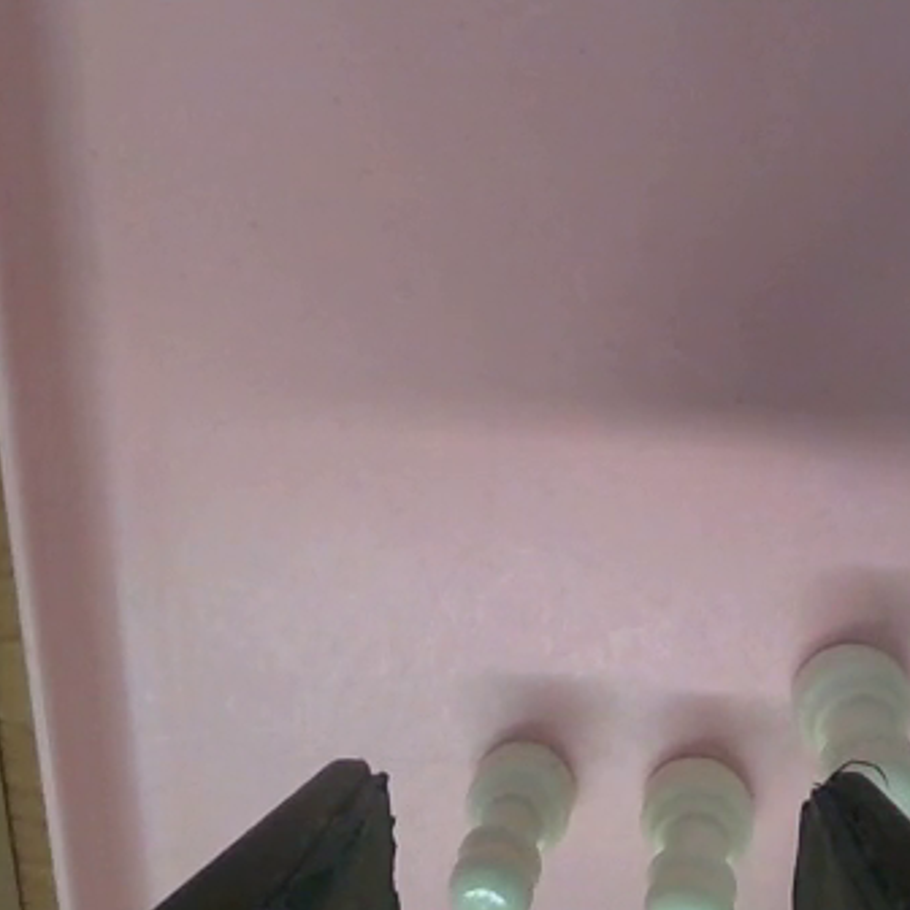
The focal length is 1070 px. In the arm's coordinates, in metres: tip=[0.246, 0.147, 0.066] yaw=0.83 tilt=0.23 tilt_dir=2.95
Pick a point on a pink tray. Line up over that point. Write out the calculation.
Pink tray: at (589, 261)
Going straight down, the gripper lands at: (655, 605)
Error right in the picture ≈ -0.009 m
Error up in the picture ≈ 0.047 m
Picture right, in the arm's axes = (cos(yaw), sin(yaw)) = (cos(0.83), sin(0.83)) = (0.675, 0.738)
Picture up, in the arm's axes = (-sin(yaw), cos(yaw)) = (-0.738, 0.675)
Move = error right × picture right + error up × picture up = -0.009 × (0.675, 0.738) + 0.047 × (-0.738, 0.675) = (-0.041, 0.025) m
Target = tip + move = (0.246, 0.147) + (-0.041, 0.025) = (0.205, 0.172) m
Length of the move = √((-0.041)² + 0.025²) = 0.048 m
Lined up before moving (within 0.02 m)? 0.048 ≥ 0.02, so no
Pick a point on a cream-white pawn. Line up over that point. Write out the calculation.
Cream-white pawn: at (524, 784)
Going straight down, the gripper lands at: (655, 605)
Error right in the picture ≈ -0.017 m
Error up in the picture ≈ -0.025 m
Picture right, in the arm's axes = (cos(yaw), sin(yaw)) = (cos(0.83), sin(0.83)) = (0.675, 0.738)
Picture up, in the arm's axes = (-sin(yaw), cos(yaw)) = (-0.738, 0.675)
Move = error right × picture right + error up × picture up = -0.017 × (0.675, 0.738) + (-0.025) × (-0.738, 0.675) = (0.007, -0.029) m
Target = tip + move = (0.246, 0.147) + (0.007, -0.029) = (0.253, 0.118) m
Length of the move = √(0.007² + (-0.029)²) = 0.030 m
Lined up before moving (within 0.02 m)? 0.030 ≥ 0.02, so no
